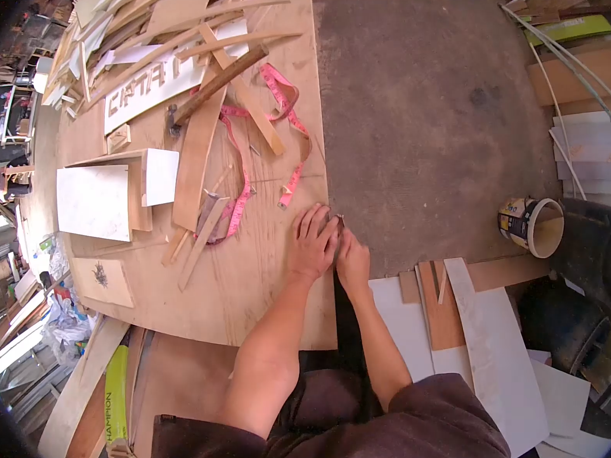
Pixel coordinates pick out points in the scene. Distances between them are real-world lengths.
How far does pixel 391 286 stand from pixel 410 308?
0.170 meters

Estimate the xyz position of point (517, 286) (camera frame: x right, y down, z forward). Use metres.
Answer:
(1.231, 0.357, 0.951)

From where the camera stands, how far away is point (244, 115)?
46.8 cm

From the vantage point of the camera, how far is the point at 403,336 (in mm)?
1035

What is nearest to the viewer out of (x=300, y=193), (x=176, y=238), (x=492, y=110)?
(x=300, y=193)

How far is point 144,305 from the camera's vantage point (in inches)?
24.97

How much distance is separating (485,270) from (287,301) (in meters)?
1.227

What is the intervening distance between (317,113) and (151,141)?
0.447 m

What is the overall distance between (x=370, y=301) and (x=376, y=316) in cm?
3.6

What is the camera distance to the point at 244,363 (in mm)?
225

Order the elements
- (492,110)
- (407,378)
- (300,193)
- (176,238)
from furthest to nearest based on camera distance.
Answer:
(492,110) > (176,238) > (300,193) > (407,378)

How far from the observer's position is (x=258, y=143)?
1.586 ft

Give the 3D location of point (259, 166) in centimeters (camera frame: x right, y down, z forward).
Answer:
(-9.9, -13.2, 49.2)

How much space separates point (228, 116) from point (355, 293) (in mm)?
465

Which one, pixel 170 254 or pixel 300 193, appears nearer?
pixel 300 193

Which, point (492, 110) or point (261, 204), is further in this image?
point (492, 110)

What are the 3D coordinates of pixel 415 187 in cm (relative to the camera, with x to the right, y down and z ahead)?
(61.9, -23.2, 122.9)

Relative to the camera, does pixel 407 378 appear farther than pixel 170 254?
No

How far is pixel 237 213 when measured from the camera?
1.681 feet

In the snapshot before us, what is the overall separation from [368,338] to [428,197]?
1.060 meters

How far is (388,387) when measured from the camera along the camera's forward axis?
0.342 metres

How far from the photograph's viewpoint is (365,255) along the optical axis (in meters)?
0.473

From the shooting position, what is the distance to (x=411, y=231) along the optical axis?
123.7 cm
